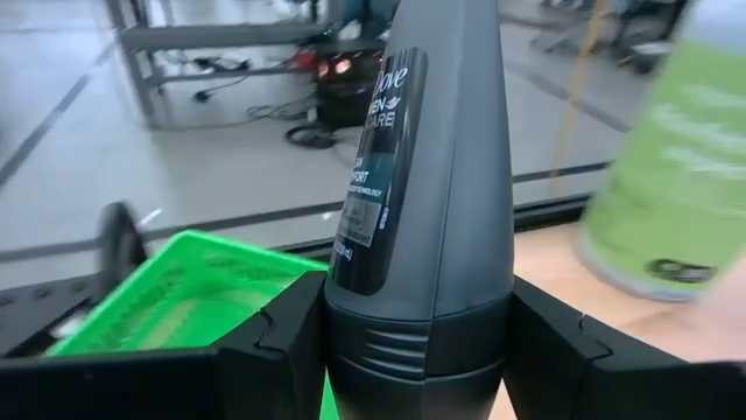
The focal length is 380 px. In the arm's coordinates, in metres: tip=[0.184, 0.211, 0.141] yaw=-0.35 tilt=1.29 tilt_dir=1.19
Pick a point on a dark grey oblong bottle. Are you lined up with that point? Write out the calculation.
Dark grey oblong bottle: pixel (422, 175)
Going straight down, the gripper lands at: (411, 280)
Gap right in the picture ≈ -0.004 m
Gap up in the picture ≈ -0.011 m (measured parallel to the ground, though from here the point appears above the landing spot)
Picture right, in the arm's axes = (cos(yaw), sin(yaw)) = (cos(-0.35), sin(-0.35)) = (0.939, -0.343)
Picture up, in the arm's axes = (-sin(yaw), cos(yaw)) = (0.343, 0.939)
Move = gap right * picture right + gap up * picture up = -0.004 * (0.939, -0.343) + (-0.011) * (0.343, 0.939) = (-0.008, -0.009) m
Target = tip + move = (0.184, 0.211) + (-0.008, -0.009) = (0.176, 0.202) m
Length of the move = sqrt((-0.008)^2 + (-0.009)^2) = 0.012 m
Lined up (within 0.02 m)? 0.012 < 0.02, so yes
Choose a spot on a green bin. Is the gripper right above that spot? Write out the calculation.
Green bin: pixel (176, 296)
Going straight down, the gripper lands at: (411, 280)
Gap right in the picture ≈ -0.136 m
Gap up in the picture ≈ 0.099 m (measured parallel to the ground, though from here the point appears below the landing spot)
Picture right, in the arm's axes = (cos(yaw), sin(yaw)) = (cos(-0.35), sin(-0.35)) = (0.939, -0.343)
Picture up, in the arm's axes = (-sin(yaw), cos(yaw)) = (0.343, 0.939)
Move = gap right * picture right + gap up * picture up = -0.136 * (0.939, -0.343) + 0.099 * (0.343, 0.939) = (-0.094, 0.140) m
Target = tip + move = (0.184, 0.211) + (-0.094, 0.140) = (0.090, 0.351) m
Length of the move = sqrt((-0.094)^2 + 0.140^2) = 0.169 m
Lined up (within 0.02 m)? 0.169 >= 0.02, so no
